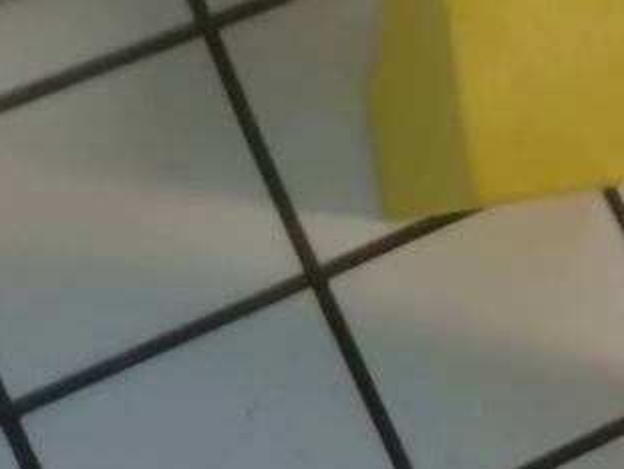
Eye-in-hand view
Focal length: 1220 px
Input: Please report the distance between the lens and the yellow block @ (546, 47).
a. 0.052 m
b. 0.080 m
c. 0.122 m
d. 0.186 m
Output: d
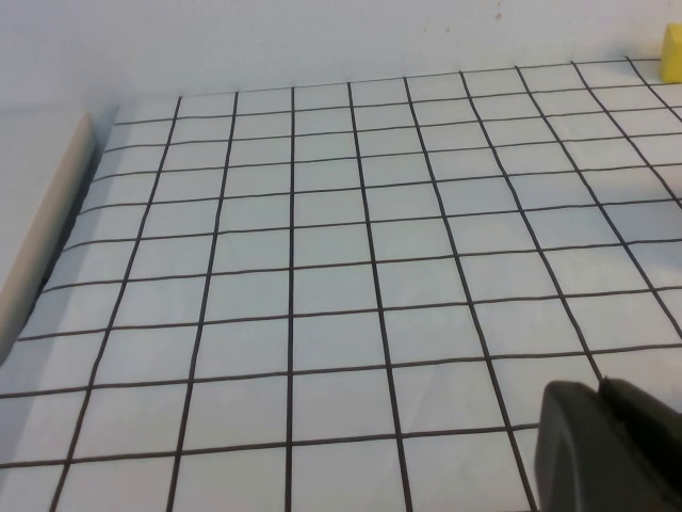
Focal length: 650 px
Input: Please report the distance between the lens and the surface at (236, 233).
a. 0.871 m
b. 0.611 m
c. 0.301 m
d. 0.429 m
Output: d
